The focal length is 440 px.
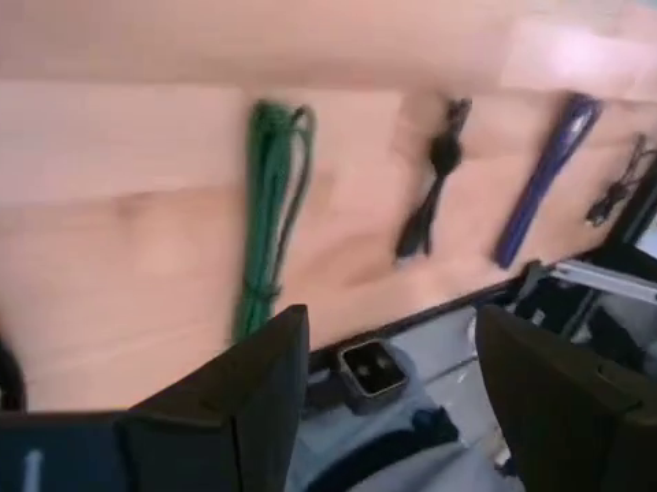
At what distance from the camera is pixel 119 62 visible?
165mm

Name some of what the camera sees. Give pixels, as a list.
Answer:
- green cable (268, 217)

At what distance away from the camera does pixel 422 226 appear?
307 mm

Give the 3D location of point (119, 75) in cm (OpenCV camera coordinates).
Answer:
(-7.7, -6.3, 16.8)

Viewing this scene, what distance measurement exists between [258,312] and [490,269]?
26.7cm

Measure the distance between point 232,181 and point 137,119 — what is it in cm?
5.2

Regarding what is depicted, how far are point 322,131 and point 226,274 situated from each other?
9.5 centimetres

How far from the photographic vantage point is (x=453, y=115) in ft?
0.896

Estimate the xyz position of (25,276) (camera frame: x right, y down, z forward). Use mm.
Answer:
(-128, 13, 194)

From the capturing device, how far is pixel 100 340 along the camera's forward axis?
0.234 m

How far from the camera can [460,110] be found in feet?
0.896

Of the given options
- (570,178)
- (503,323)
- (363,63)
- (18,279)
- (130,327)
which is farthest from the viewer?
(570,178)

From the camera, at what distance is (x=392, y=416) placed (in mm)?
345

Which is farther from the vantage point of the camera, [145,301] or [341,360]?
[341,360]

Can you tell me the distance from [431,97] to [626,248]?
1.495 feet

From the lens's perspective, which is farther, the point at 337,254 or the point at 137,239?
the point at 337,254

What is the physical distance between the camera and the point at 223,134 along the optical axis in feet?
0.667

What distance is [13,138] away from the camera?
6.39 inches
